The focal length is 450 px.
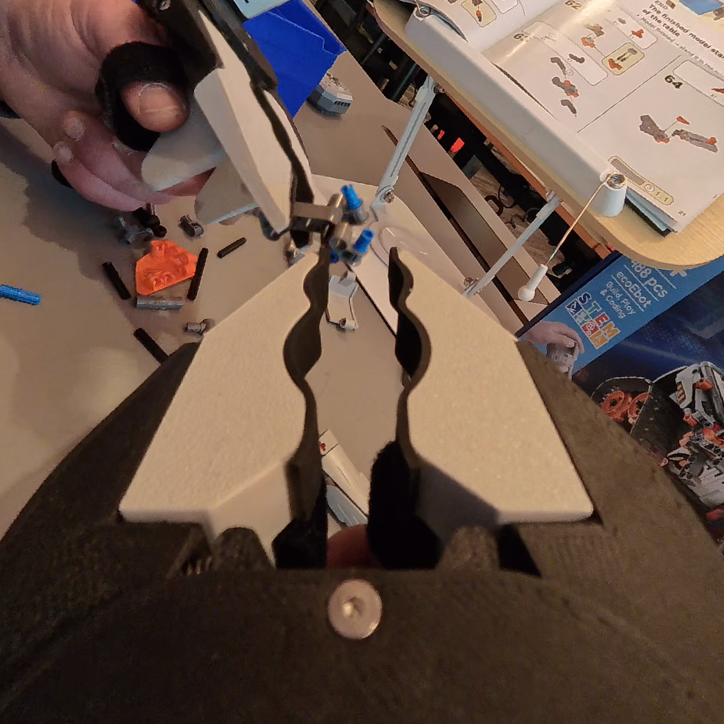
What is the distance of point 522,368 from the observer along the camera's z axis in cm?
8.9

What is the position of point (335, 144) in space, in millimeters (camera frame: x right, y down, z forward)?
(-32, -270, 525)

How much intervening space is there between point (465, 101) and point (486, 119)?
2.2cm

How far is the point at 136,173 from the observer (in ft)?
0.69

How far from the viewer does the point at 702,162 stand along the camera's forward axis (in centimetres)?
28.4

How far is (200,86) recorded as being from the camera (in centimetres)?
15.5

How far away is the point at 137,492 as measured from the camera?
0.07 m

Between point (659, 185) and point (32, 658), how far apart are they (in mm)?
353

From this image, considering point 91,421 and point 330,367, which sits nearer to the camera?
point 91,421

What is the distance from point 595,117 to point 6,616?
1.199 feet

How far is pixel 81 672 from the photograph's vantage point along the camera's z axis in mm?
49

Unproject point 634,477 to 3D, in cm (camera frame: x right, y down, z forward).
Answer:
(4.1, 1.7, 7.1)

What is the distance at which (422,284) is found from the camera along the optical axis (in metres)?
0.11

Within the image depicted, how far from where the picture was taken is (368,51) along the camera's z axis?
2.35 m

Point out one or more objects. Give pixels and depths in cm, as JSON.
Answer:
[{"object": "assembly", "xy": [345, 224], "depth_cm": 16.0}, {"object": "open instruction booklet", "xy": [637, 37], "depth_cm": 30.6}, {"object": "blue pin", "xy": [19, 294], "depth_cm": 20.2}]

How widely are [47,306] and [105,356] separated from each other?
36 mm
